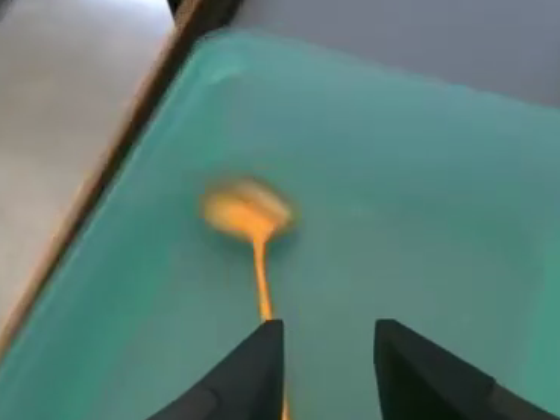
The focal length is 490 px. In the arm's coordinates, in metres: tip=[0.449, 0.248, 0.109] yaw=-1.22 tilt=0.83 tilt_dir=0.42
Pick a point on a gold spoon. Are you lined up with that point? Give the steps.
Gold spoon: at (258, 279)
Going straight down, the gripper lands at: (327, 419)
Error right in the picture: about -0.029 m
Error up in the picture: about 0.061 m
Picture right, in the arm's axes = (cos(yaw), sin(yaw)) = (cos(-1.22), sin(-1.22)) = (0.344, -0.939)
Picture up, in the arm's axes = (-sin(yaw), cos(yaw)) = (0.939, 0.344)
Move = error right * picture right + error up * picture up = -0.029 * (0.344, -0.939) + 0.061 * (0.939, 0.344) = (0.047, 0.048) m
Target = tip + move = (0.449, 0.248) + (0.047, 0.048) = (0.496, 0.296) m
Length of the move = sqrt(0.047^2 + 0.048^2) = 0.067 m
Lined up (within 0.02 m)? 0.067 >= 0.02, so no
